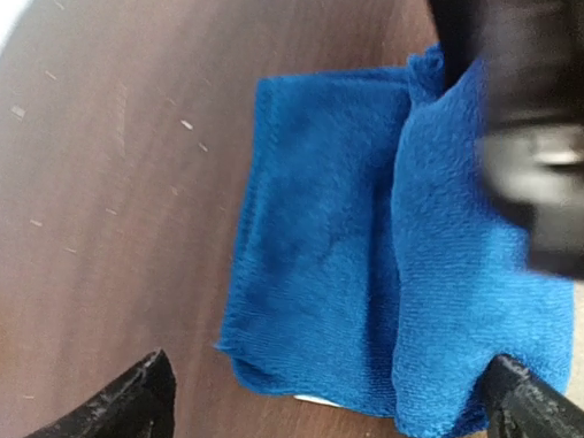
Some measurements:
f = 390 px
### How should I move, left or right, to get my gripper in line with the blue towel seen at 381,287? Tell me briefly.
Going by the photo, right.

### If the gripper moves 90 millimeters in the direction it points, is it still short of the blue towel seen at 381,287, or not?
No.

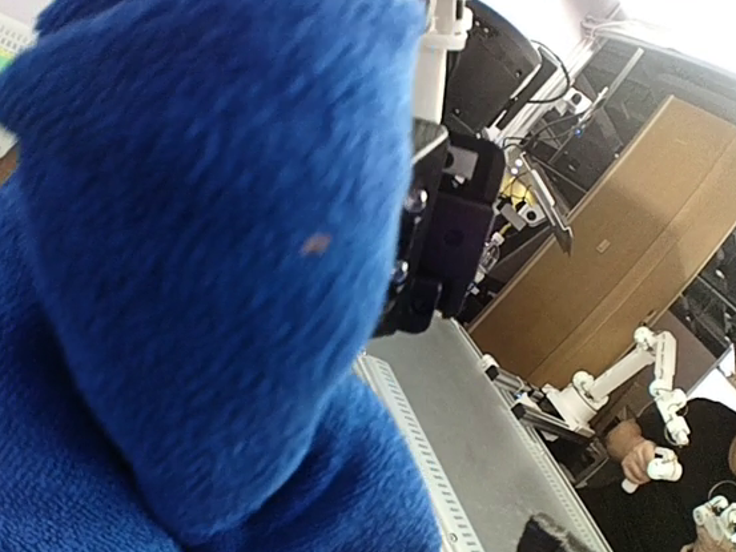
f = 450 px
### How should I move, left or right, to get my gripper in line with the blue towel seen at 136,407? Tell me briefly.
Going by the photo, left.

